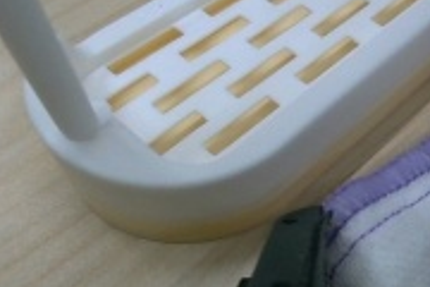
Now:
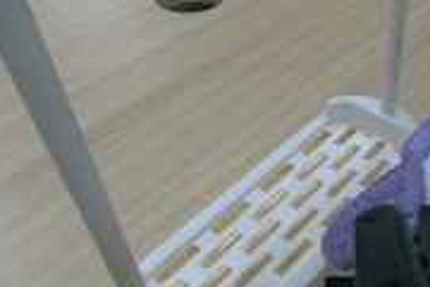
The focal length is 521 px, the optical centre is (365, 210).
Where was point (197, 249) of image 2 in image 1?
[178, 34]
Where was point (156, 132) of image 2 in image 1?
out of view
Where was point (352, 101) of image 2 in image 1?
out of view
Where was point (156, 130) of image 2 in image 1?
out of view
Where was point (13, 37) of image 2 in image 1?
out of view
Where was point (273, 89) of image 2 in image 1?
out of view
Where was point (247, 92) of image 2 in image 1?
out of view
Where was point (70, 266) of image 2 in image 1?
out of view
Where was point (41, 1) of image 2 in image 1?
out of view
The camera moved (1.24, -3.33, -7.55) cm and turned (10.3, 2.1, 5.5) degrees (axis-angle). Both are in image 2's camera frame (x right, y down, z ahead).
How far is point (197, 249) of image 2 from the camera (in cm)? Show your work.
In image 1: (178, 34)
Lens distortion: small
Corrected for the turn = (178, 34) rotated by (-10.3, -2.1, -5.5) degrees = (153, 150)
Disparity in y = 150 - 249 = -99 px
Pixels from centre = 150 - 210 = -60 px
Depth = (focal length * move down - pixels from centre * move ahead) / disparity = (521 * (-3.33) - (-60) * (-7.55)) / (-99) = (-1734.93 - 453) / (-99) = -2187.93 / (-99) = 22.1 cm
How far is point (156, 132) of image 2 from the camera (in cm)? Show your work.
In image 1: out of view, so can't triangulate
Depth by eye: about 28.2 cm
